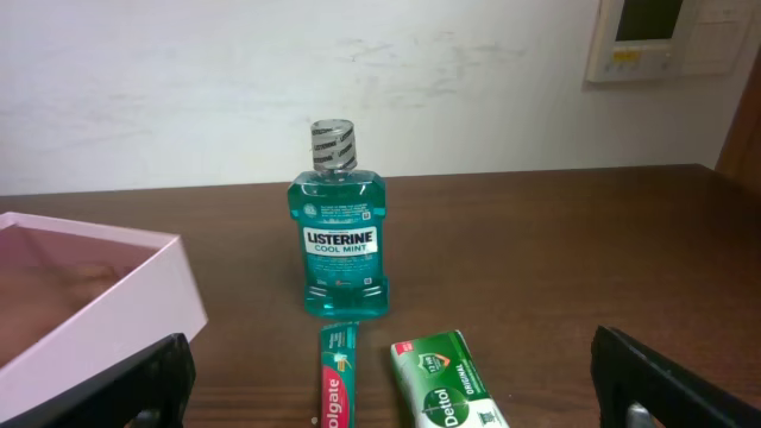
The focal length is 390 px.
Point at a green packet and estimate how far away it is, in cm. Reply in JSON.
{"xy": [445, 392], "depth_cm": 25.3}
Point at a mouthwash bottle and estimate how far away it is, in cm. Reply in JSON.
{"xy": [337, 194], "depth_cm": 29.8}
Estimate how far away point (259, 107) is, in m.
0.577
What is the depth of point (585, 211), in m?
0.521
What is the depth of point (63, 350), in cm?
21.1
